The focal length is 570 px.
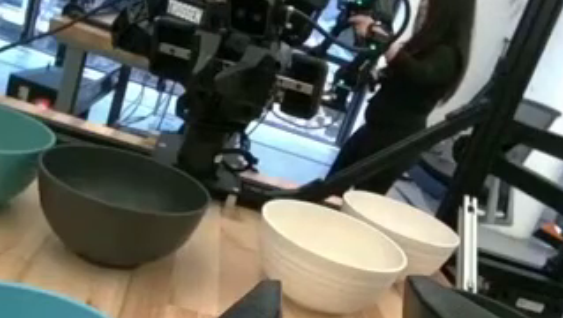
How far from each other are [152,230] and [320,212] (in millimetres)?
219

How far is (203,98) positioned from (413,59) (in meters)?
1.900

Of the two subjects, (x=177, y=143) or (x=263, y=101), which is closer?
(x=263, y=101)

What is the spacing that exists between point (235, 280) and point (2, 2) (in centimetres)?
487.6

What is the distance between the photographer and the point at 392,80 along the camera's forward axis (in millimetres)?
2483

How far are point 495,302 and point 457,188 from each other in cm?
30.0

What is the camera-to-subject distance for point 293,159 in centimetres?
395.4

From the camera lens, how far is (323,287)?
50.8 cm

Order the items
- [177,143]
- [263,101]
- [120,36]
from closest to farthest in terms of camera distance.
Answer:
[263,101] < [177,143] < [120,36]

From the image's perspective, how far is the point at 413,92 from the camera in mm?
2488

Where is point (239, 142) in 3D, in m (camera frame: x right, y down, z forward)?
(-0.058, -0.022, 0.793)

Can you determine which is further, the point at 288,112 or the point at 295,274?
the point at 288,112

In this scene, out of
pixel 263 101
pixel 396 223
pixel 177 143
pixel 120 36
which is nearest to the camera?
pixel 263 101

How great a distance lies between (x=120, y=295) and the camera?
0.458m

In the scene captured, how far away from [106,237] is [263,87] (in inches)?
8.81

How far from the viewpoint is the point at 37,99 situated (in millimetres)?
2620

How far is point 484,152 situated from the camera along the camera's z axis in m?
0.784

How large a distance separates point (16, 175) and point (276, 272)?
24.5cm

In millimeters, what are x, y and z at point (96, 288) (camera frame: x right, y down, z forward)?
(-149, 105, 455)

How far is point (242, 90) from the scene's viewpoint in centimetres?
57.9

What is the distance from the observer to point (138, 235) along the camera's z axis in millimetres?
463

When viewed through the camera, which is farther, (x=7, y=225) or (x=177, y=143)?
(x=177, y=143)

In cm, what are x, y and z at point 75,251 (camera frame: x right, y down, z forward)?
(-17.7, 8.0, 48.7)
